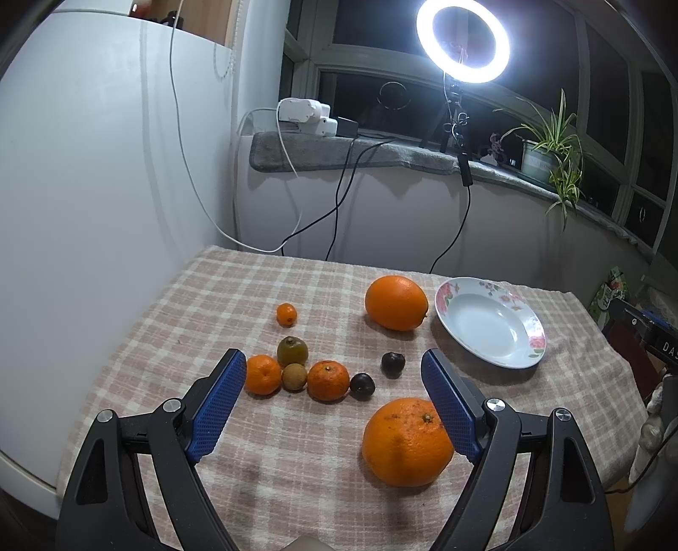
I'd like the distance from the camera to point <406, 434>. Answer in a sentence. Point <406, 434> has a depth from the camera of 14.8 centimetres.
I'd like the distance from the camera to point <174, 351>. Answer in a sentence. Point <174, 351> has a depth from the camera of 24.4 centimetres.
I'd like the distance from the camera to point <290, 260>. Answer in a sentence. Point <290, 260> has a depth from the camera of 42.5 centimetres.
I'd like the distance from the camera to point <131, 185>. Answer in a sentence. Point <131, 185> has a depth from the camera of 22.7 centimetres.
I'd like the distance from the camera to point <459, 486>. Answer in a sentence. Point <459, 486> has a depth from the camera of 15.1 centimetres.
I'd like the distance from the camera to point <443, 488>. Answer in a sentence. Point <443, 488> has a depth from the camera of 15.2 centimetres.
